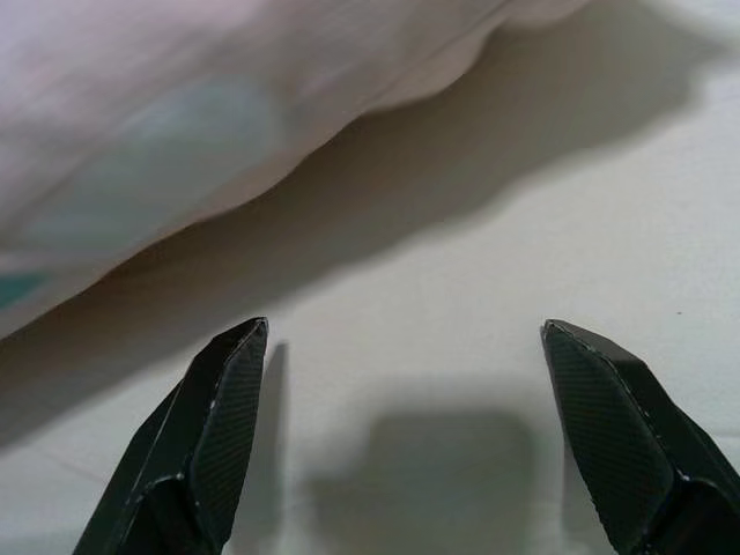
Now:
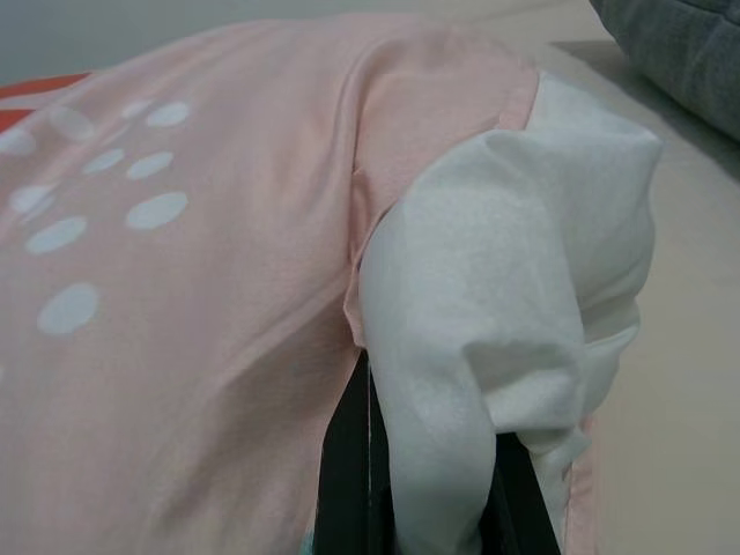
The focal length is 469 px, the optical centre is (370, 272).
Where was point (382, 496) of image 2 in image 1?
on the gripper
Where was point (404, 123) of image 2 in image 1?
out of view
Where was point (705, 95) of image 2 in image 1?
out of view
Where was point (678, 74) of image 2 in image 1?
out of view
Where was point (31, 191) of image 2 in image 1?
out of view
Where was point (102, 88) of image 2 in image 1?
out of view
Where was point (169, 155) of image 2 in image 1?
out of view
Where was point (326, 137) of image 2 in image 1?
out of view
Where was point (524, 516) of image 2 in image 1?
on the gripper
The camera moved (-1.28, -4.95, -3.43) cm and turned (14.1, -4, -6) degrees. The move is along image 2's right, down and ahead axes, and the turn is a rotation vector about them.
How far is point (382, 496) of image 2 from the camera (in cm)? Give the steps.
Match in image 1: it moves with the camera, so can't triangulate
Depth by eye: about 6.5 cm
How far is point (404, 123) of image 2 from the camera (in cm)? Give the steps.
Match in image 1: out of view, so can't triangulate
Depth by eye: about 11.6 cm
